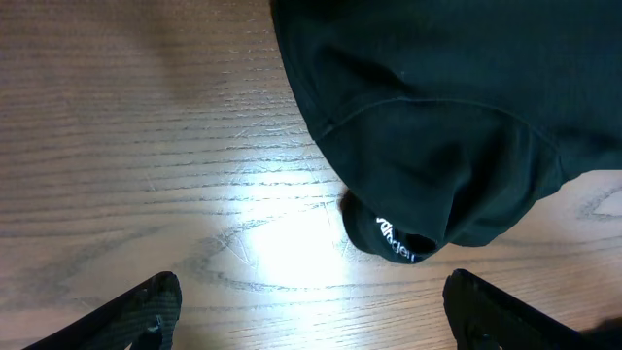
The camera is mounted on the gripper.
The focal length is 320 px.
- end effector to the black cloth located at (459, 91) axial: 0.120 metres.
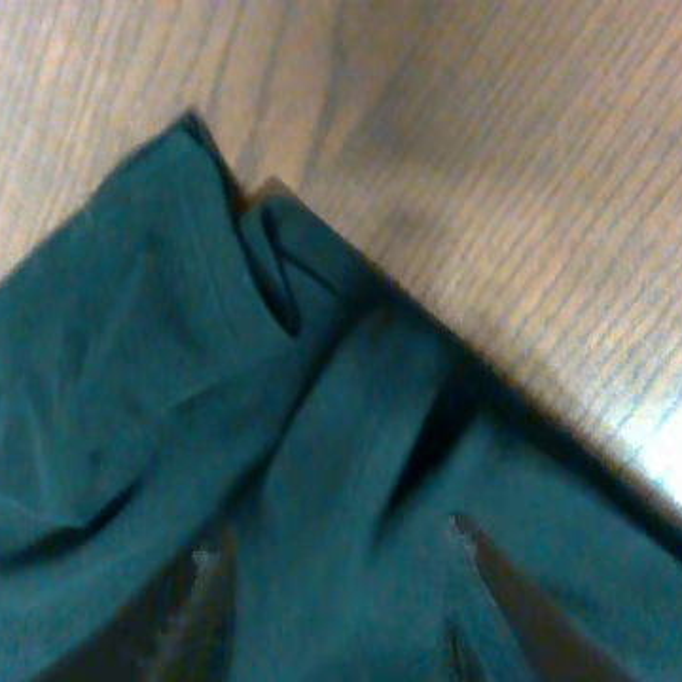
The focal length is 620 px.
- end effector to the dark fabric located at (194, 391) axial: 0.125 metres.
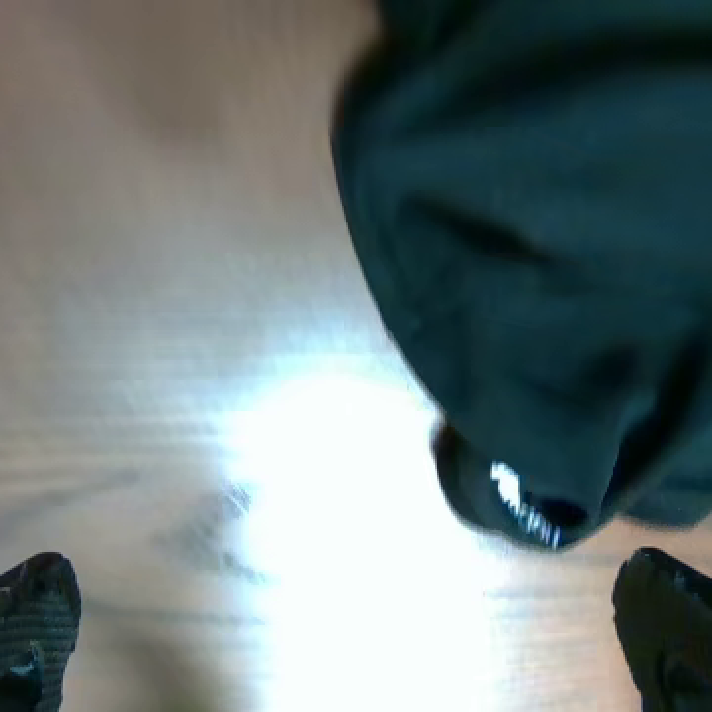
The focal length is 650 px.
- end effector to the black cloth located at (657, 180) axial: 0.158 metres.
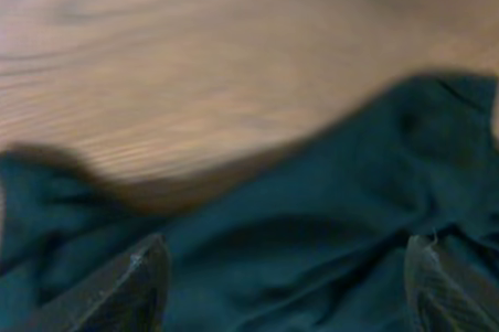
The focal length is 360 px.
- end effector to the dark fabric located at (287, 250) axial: 0.138 metres.
